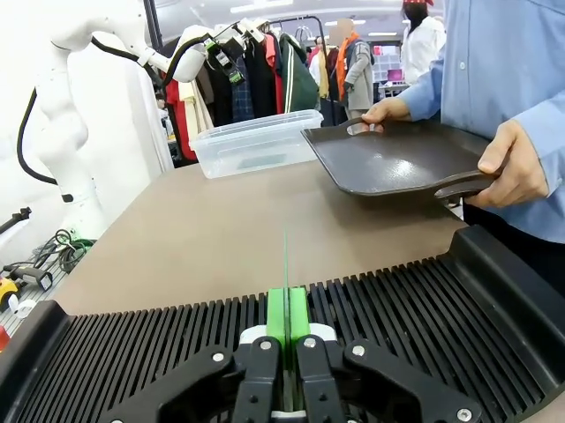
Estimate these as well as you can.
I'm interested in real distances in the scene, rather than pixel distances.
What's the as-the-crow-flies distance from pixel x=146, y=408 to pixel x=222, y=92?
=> 194.8 cm
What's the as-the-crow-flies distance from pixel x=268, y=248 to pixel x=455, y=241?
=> 22.5 cm
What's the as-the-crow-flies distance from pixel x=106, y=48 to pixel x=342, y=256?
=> 94.4 cm
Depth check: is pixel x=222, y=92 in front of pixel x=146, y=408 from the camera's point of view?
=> nope
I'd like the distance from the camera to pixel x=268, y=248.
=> 40.4 cm
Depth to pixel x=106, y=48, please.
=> 78.3 cm
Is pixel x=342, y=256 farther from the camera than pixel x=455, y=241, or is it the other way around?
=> pixel x=342, y=256
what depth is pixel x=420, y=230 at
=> 37.3 cm
